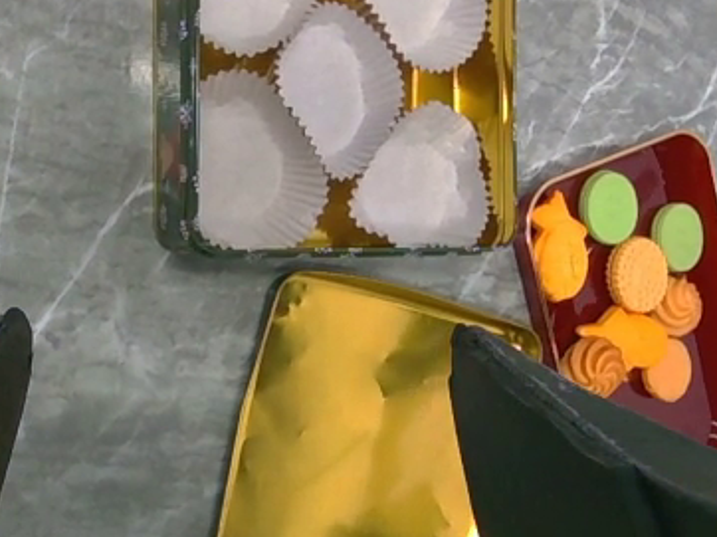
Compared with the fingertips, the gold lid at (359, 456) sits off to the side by 52 mm to the right.
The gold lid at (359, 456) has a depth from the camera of 406 mm.
